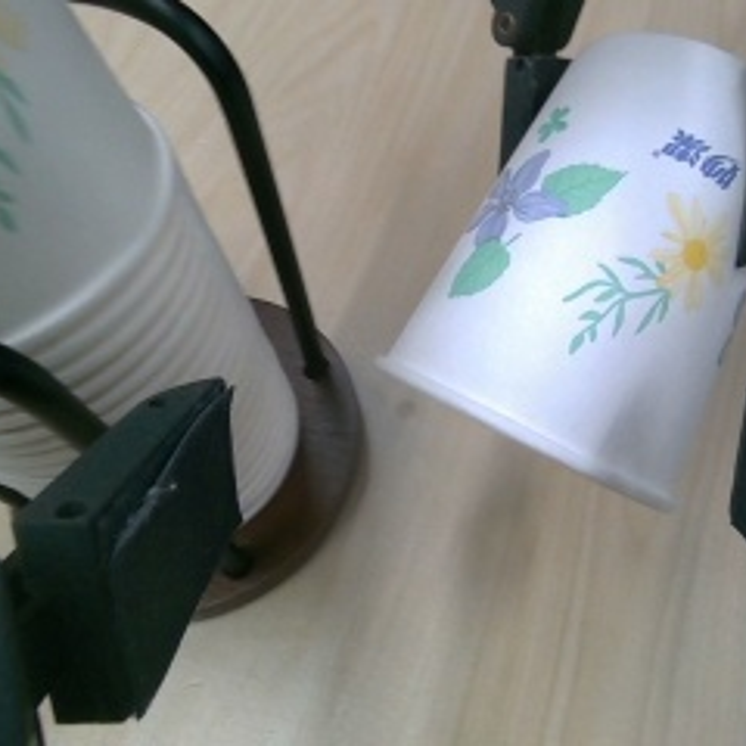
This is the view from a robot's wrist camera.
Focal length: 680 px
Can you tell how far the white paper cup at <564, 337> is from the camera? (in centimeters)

about 11.7 cm

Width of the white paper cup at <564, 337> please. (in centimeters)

about 5.3 cm

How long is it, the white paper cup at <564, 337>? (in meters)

about 0.082 m

